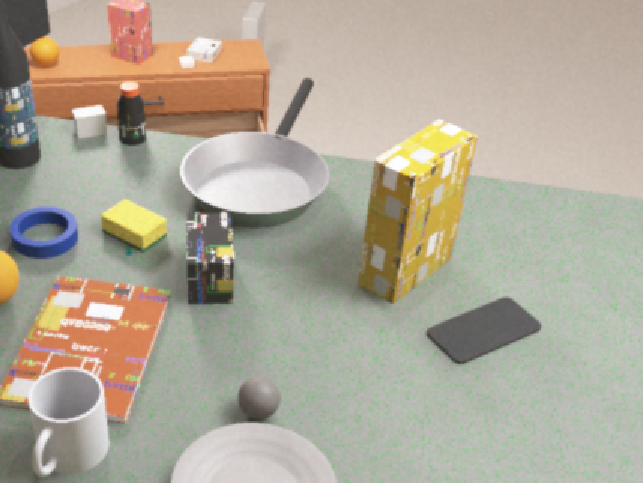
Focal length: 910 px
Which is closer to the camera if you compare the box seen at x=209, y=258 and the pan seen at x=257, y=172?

box

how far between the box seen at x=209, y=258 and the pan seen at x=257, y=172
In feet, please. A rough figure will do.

1

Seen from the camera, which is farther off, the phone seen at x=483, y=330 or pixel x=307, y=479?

phone seen at x=483, y=330

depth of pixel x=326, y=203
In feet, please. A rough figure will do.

5

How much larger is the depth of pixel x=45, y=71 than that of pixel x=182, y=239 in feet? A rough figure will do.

3

